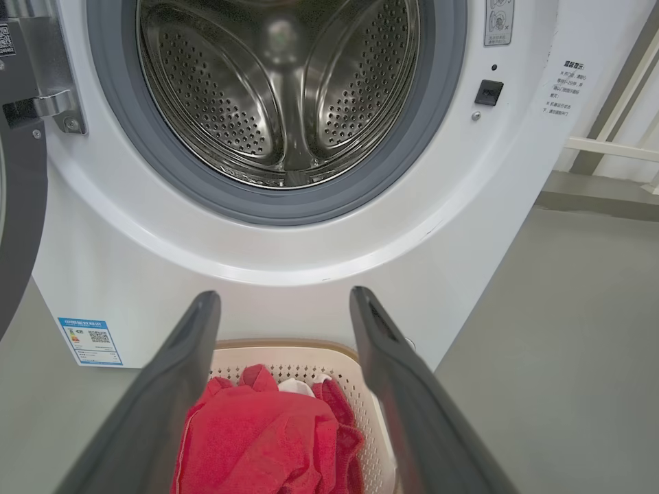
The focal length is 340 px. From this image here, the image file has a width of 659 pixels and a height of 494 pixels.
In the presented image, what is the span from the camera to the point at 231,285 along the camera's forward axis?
1.279 ft

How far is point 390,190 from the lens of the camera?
0.367 metres

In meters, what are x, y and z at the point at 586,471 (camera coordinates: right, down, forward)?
(0.359, 0.315, 0.490)

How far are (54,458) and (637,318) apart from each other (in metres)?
1.135

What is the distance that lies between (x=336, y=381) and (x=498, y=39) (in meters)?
0.415

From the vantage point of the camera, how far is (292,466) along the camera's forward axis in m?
0.313

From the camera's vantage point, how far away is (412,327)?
47.8cm

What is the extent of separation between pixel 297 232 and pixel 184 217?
12.6cm

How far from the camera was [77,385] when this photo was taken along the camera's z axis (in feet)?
1.491

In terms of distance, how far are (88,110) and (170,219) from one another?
5.02 inches

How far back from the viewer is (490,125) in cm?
33.4

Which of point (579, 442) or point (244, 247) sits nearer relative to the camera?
point (244, 247)

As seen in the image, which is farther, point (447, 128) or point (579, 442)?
point (579, 442)

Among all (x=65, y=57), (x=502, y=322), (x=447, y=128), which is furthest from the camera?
(x=502, y=322)

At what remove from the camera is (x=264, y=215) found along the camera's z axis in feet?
1.191

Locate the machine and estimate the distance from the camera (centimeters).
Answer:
(284, 294), 41.1 centimeters

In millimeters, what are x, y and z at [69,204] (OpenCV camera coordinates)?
(-259, -42, 304)

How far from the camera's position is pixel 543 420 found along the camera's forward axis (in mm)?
549
